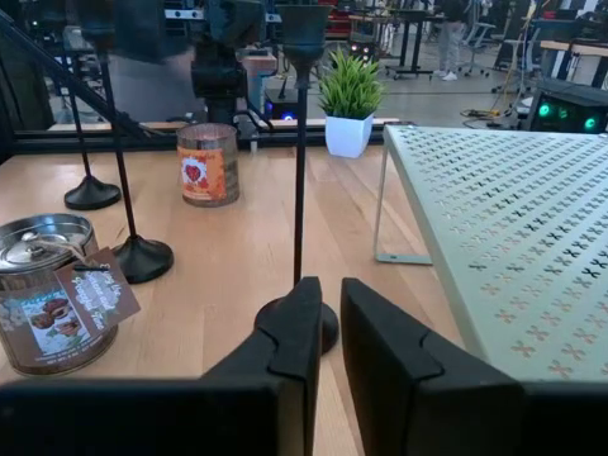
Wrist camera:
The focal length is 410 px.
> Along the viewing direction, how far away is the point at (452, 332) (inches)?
~13 in
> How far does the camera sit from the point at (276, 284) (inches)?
~15 in
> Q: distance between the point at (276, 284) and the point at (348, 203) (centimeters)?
~20 cm
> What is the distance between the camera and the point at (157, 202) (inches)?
~21 in
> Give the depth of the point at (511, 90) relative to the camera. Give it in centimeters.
~492 cm
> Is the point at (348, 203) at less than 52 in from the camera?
Yes
